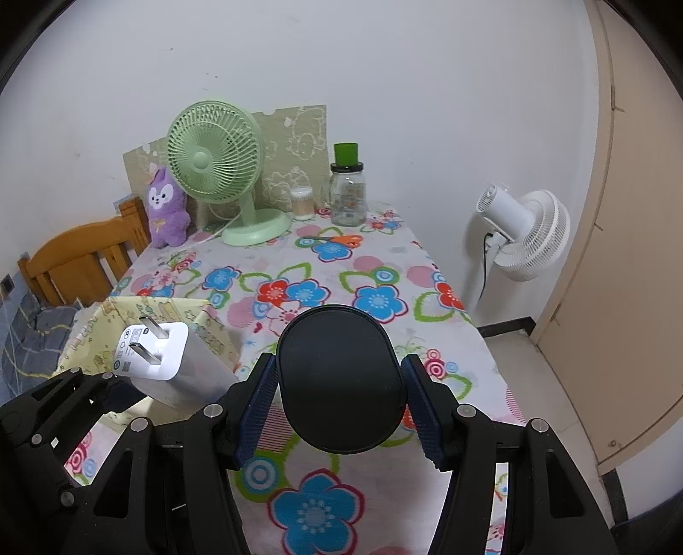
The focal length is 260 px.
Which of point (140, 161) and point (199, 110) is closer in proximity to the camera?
point (199, 110)

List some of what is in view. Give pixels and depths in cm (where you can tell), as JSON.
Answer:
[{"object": "counter", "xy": [379, 264], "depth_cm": 46.2}, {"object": "white floor fan", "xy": [523, 233], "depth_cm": 57.4}, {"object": "wooden chair", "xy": [81, 264]}]

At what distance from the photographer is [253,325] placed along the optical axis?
357 millimetres

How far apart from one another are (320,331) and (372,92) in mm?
652

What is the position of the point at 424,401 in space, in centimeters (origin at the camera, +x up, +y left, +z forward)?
(-3.9, -3.0, 8.5)

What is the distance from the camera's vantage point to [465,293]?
0.97 m

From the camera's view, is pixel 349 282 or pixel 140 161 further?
pixel 140 161

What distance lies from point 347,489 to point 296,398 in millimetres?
157

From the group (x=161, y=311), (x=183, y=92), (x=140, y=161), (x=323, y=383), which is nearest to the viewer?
(x=323, y=383)

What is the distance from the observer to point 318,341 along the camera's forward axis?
0.12 m

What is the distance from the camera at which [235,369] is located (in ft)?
0.98

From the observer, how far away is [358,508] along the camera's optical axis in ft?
0.57

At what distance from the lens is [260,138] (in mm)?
393

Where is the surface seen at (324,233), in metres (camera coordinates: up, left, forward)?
(0.129, 0.033, 0.570)

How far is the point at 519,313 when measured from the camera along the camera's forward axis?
112.1 cm

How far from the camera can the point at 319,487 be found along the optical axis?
7.55 inches

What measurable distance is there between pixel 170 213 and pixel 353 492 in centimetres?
68.5

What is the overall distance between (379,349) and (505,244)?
0.72m
